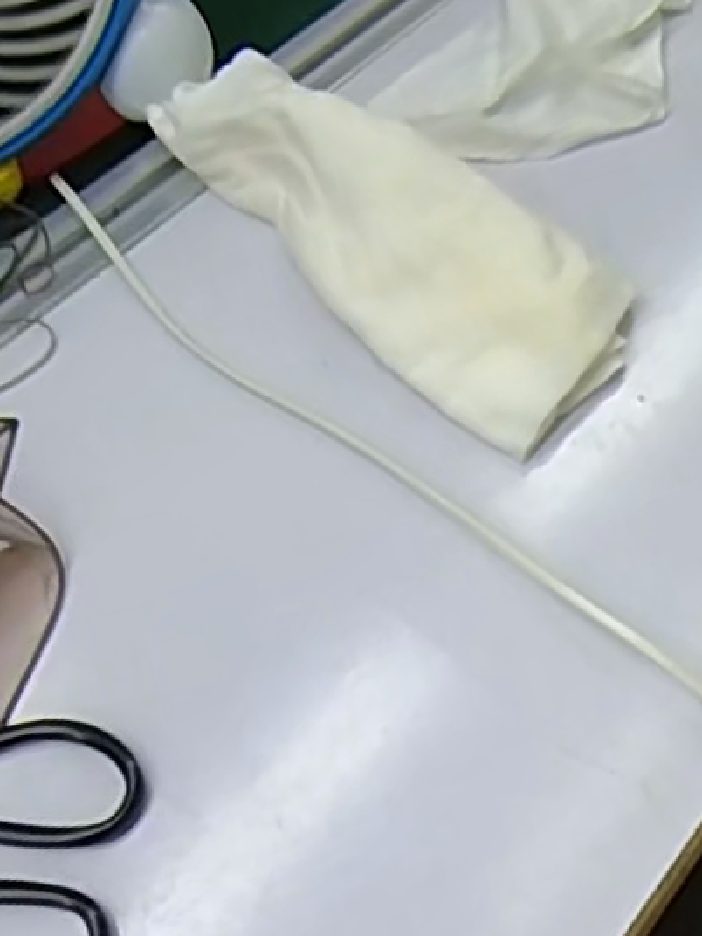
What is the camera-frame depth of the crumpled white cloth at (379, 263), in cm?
40.4
